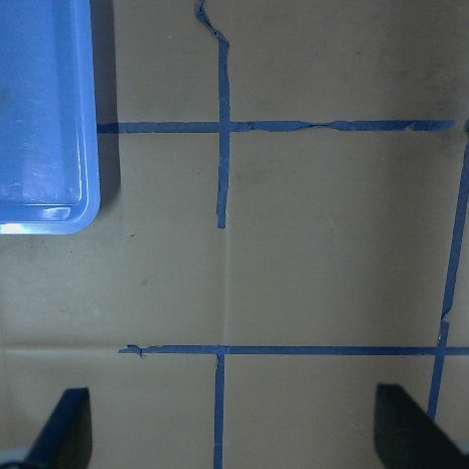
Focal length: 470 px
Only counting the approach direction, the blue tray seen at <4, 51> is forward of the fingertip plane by 30 centimeters.
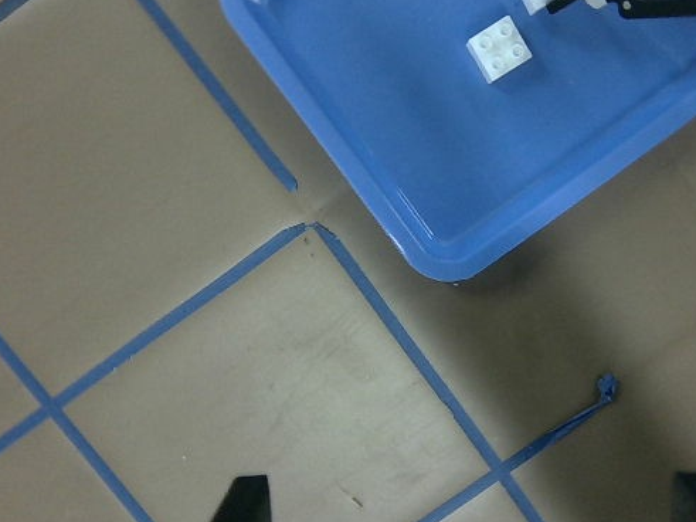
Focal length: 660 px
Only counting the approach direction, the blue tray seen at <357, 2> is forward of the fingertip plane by 32 centimeters.
